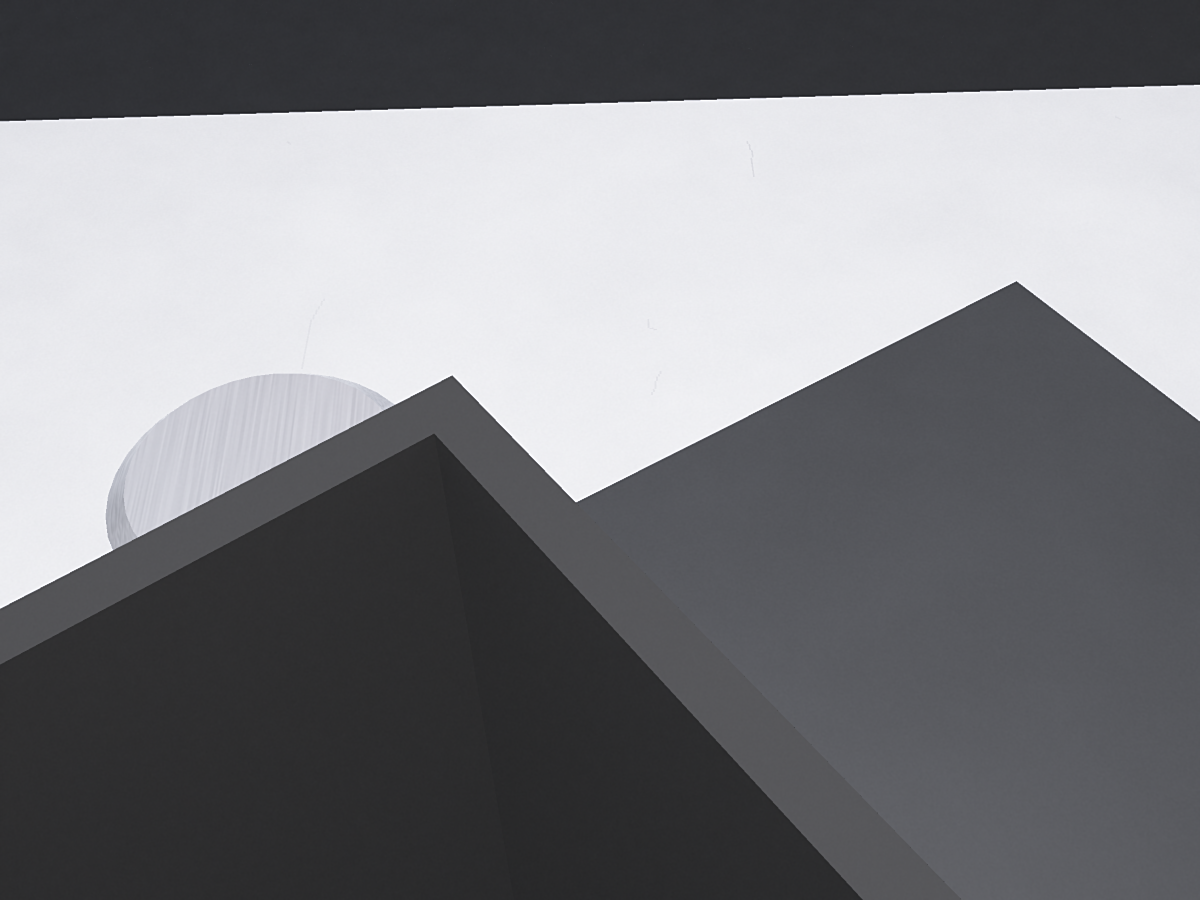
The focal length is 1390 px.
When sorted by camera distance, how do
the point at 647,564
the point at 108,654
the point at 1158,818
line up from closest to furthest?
the point at 108,654
the point at 1158,818
the point at 647,564

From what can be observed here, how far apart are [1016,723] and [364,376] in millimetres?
227

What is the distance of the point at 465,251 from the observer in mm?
473

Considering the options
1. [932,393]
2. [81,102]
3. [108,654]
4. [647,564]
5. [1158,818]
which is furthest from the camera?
[81,102]

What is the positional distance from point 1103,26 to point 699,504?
2.041 metres

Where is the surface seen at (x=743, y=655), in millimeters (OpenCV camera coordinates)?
(32, 46, 312)

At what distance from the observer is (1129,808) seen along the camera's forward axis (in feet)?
0.932

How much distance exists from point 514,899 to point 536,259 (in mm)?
241

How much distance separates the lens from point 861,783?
0.290 metres

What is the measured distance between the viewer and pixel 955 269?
460mm

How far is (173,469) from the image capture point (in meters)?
0.228

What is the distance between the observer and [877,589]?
0.323 metres

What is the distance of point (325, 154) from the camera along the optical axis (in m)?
0.513

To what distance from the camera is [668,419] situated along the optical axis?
41.7cm

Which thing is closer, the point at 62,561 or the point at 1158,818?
the point at 1158,818

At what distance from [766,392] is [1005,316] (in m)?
0.076

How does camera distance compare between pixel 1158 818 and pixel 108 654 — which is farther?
pixel 1158 818

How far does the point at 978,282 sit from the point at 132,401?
27.2 cm

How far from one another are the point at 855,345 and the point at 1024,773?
0.178 meters

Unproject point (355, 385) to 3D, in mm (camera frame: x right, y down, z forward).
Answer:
(-43, -11, 243)

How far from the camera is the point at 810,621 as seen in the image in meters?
0.317

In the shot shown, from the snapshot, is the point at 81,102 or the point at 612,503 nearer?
the point at 612,503

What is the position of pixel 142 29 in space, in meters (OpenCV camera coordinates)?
(-0.722, -0.664, 2.196)
